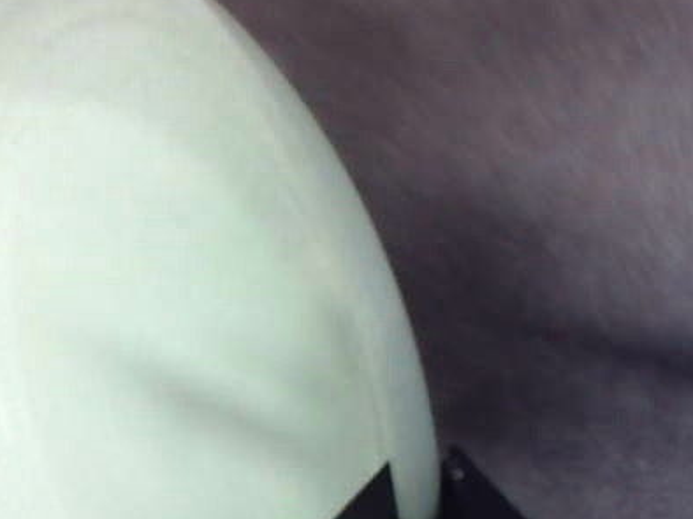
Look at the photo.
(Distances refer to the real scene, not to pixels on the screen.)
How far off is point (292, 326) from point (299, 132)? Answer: 6.1 cm
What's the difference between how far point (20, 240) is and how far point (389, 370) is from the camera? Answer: 11.6 cm
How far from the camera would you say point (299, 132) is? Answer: 11.0 cm
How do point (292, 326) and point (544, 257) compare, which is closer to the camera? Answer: Point (292, 326)
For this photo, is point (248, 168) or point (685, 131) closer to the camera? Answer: Point (248, 168)
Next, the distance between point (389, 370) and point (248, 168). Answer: 6.5 cm
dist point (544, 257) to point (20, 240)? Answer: 13.7 cm
